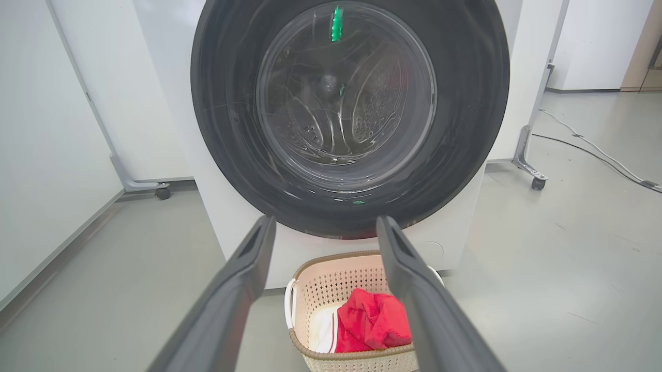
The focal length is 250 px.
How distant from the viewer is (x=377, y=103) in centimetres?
46.5

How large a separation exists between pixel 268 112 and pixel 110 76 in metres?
0.949

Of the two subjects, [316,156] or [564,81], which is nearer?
[316,156]

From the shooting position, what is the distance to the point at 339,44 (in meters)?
0.406

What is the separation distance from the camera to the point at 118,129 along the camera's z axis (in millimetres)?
1069

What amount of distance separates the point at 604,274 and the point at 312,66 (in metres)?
0.898

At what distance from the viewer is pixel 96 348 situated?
1.760 feet

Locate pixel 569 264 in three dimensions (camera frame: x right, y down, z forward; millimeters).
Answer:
(661, 225, 679)

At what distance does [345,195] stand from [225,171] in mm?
220

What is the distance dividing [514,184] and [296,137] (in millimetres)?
1042

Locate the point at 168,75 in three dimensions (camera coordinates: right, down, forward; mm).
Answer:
(-255, -169, 392)

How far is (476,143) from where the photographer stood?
1.285ft

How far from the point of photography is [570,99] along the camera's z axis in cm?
235.6

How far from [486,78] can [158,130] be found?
1210 millimetres

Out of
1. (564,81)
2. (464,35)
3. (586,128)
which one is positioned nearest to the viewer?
(464,35)

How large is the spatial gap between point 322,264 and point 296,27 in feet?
1.499

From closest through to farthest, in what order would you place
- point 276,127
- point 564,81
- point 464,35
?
point 464,35, point 276,127, point 564,81

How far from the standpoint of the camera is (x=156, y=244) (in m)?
0.859

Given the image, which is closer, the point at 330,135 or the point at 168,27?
the point at 168,27

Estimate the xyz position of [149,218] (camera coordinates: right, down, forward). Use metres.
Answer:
(-0.724, 0.145, 1.003)

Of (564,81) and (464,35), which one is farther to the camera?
(564,81)

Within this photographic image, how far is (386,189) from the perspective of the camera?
1.548 feet

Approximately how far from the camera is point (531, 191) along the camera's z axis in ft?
3.335
